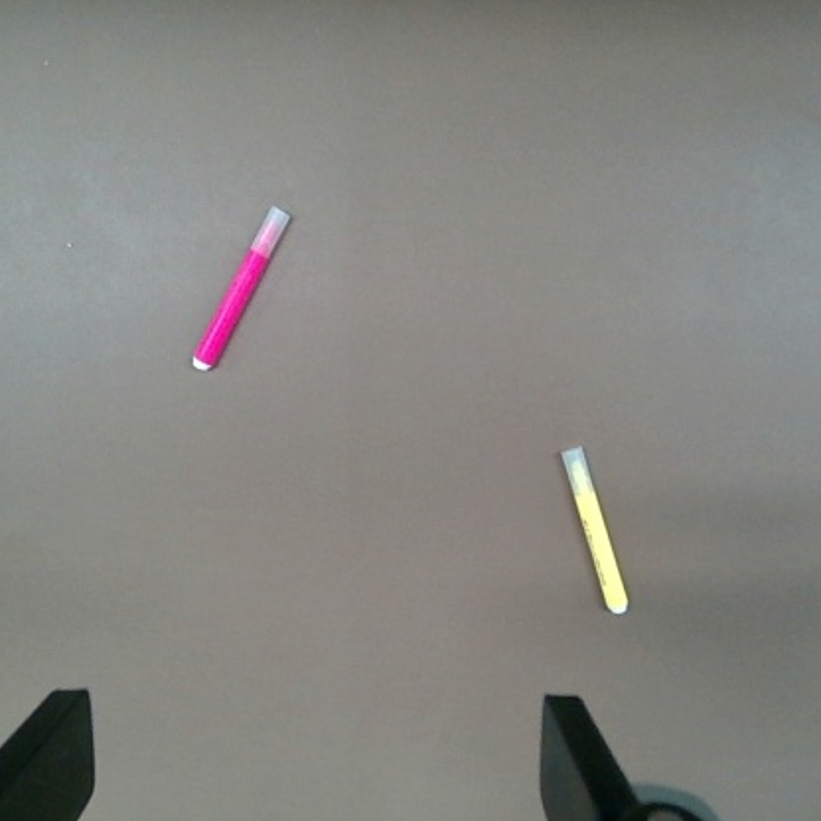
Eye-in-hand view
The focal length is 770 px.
1. You're trying to reach the pink pen seen at column 249, row 273. Move left or right?
a) left
b) right
a
2. Side offset from my fingertips to the yellow pen seen at column 575, row 460?
a) 164mm left
b) 164mm right
b
3. How far away along the pointing direction is the pink pen seen at column 249, row 273 from the gripper fingertips?
a) 203mm
b) 421mm
c) 292mm
b
